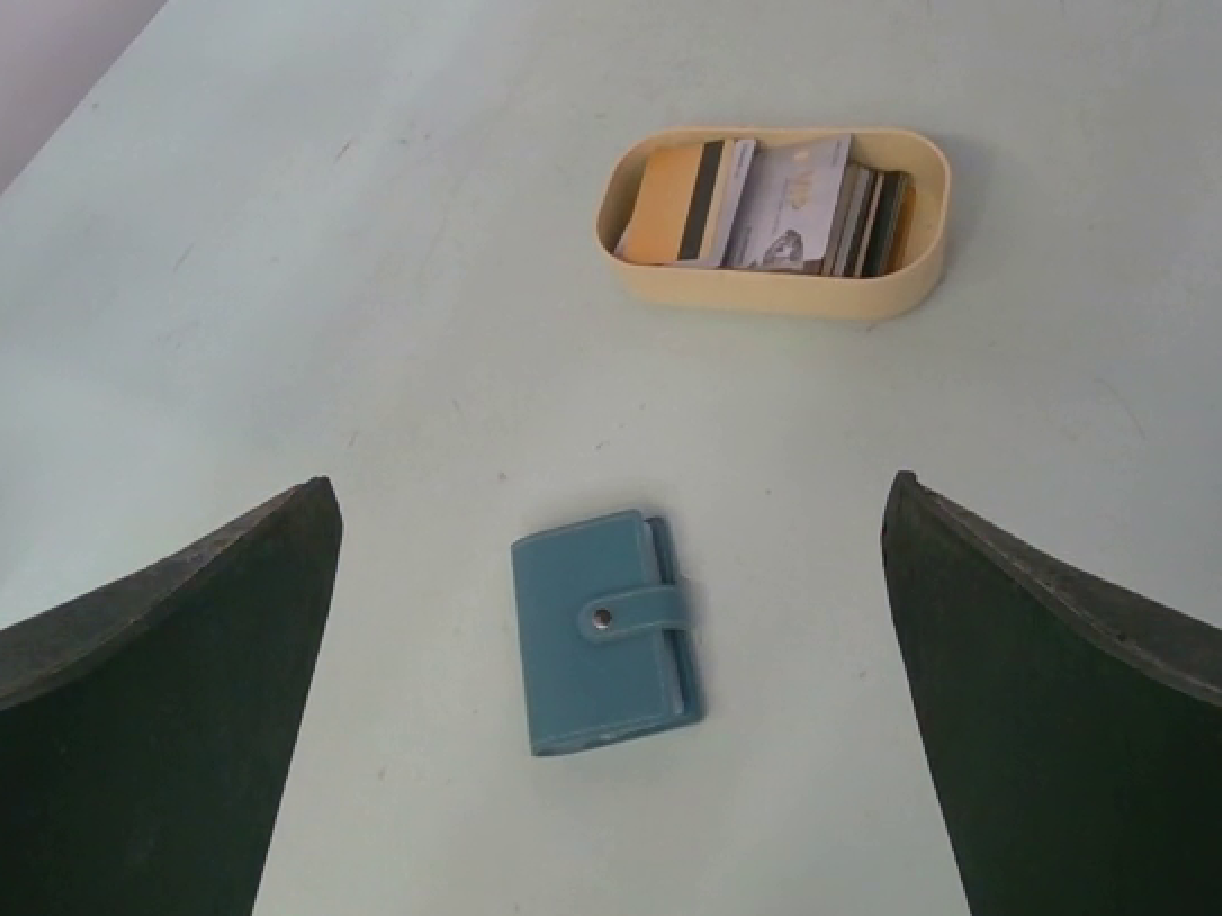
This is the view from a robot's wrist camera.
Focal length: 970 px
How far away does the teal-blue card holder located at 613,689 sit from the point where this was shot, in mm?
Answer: 433 mm from the camera.
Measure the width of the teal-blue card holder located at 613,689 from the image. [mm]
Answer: Probably around 81 mm.
